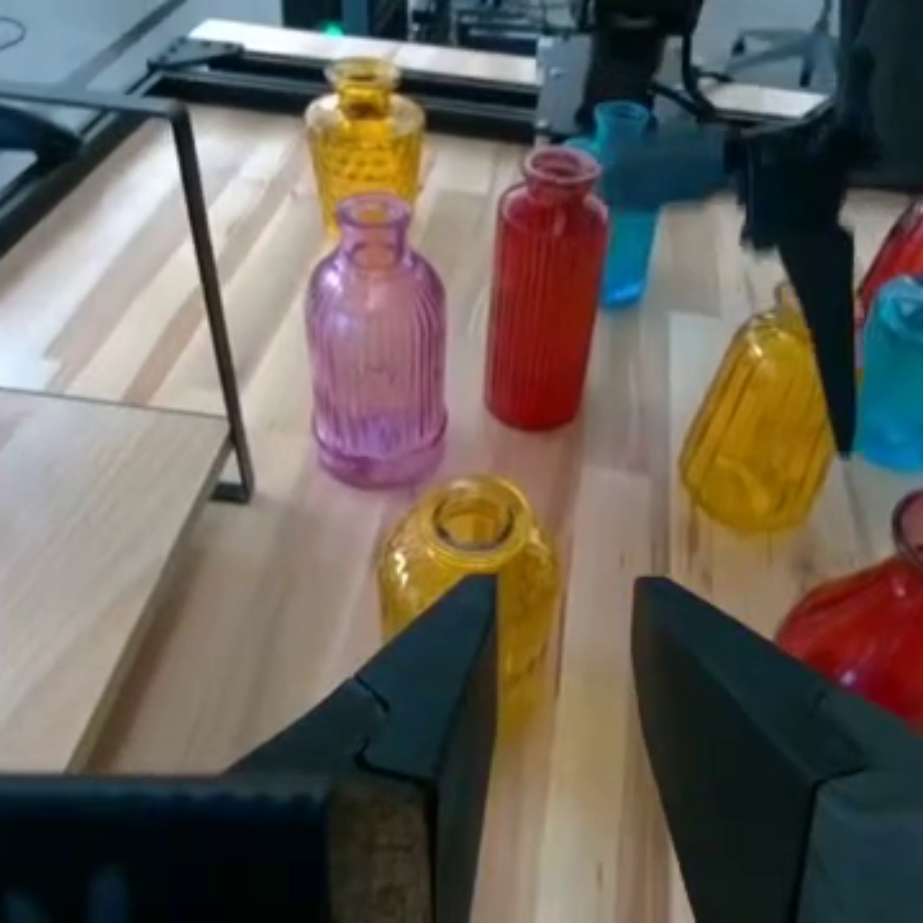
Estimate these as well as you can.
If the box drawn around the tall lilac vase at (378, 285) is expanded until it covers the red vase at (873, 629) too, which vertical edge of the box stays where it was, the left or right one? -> Left
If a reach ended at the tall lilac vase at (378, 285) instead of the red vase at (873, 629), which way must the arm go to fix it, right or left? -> Right
